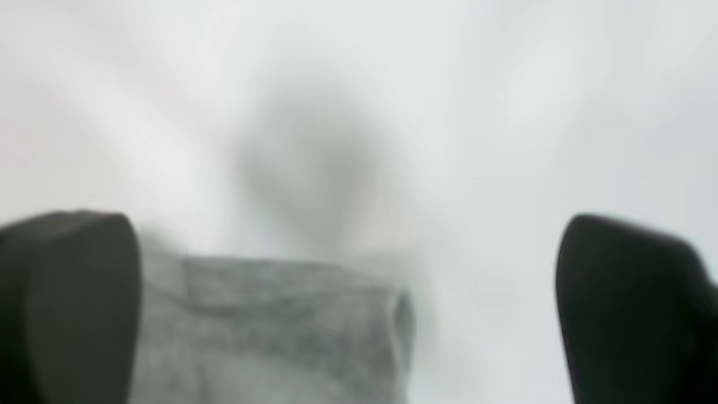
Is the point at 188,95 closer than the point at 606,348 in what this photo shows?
No

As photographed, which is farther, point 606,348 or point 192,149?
point 192,149

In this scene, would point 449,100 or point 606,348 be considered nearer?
point 606,348

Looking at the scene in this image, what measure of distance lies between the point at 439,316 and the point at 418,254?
20 mm

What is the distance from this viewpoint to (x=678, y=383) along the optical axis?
0.07 m

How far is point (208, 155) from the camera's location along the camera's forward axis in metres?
0.21

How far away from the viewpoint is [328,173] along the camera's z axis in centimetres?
20.4

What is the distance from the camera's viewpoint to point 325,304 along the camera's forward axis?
0.19 meters

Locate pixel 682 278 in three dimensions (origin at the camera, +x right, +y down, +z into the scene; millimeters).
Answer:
(36, 9, 73)

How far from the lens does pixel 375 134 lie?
0.682 feet

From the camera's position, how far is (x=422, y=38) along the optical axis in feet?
0.71

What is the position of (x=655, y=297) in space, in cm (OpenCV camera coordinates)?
(3.5, 1.1, 7.6)

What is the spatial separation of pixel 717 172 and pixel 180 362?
0.17 metres

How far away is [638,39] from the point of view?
0.22 m

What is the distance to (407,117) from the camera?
210mm

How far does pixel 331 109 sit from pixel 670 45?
0.11 metres

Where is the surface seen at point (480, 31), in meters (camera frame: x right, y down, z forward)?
(0.038, -0.053, 0.218)

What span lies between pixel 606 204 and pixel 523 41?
0.191 feet

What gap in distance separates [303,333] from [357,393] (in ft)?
0.08

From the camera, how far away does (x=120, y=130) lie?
0.21 metres
